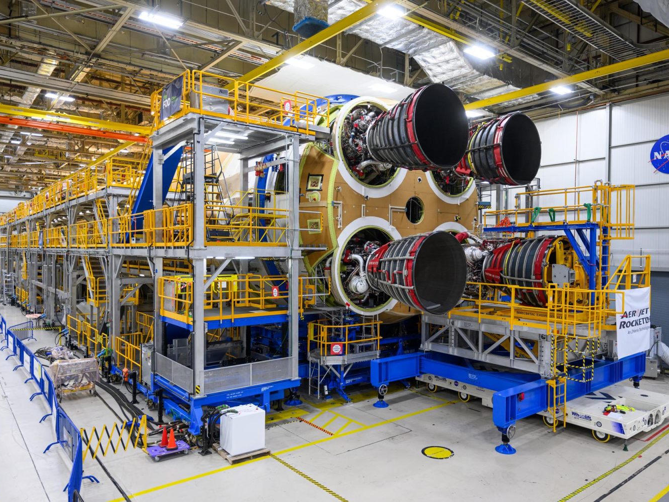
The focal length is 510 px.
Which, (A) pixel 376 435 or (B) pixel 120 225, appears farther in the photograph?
(B) pixel 120 225

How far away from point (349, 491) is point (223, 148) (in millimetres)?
9636

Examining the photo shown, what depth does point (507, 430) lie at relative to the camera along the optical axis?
9.63 m

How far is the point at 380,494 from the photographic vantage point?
7966mm

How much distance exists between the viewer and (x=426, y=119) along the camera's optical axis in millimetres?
10450

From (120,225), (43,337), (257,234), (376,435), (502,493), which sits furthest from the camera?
(43,337)

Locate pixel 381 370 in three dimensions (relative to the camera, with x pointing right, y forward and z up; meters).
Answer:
(1.15, 12.40, -2.92)

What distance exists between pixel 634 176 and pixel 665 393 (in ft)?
25.0

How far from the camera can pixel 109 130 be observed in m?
24.5

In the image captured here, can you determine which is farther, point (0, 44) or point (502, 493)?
point (0, 44)

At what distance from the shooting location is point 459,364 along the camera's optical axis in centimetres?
1361

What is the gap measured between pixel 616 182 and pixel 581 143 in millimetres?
2038

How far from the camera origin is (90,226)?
20910 mm

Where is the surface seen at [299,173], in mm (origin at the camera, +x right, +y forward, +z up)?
(-929, 13788, 2090)

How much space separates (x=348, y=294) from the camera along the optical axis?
12.9 m

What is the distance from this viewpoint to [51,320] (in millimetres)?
24230

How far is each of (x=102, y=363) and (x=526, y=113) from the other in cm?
1823

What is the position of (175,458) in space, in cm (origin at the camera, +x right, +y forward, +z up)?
(-291, 945, -382)

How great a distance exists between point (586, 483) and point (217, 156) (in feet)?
37.1

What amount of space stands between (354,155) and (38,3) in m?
9.73

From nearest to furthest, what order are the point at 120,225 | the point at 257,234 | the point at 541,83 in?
the point at 257,234, the point at 120,225, the point at 541,83

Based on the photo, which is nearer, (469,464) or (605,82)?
(469,464)

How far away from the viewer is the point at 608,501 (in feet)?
25.2
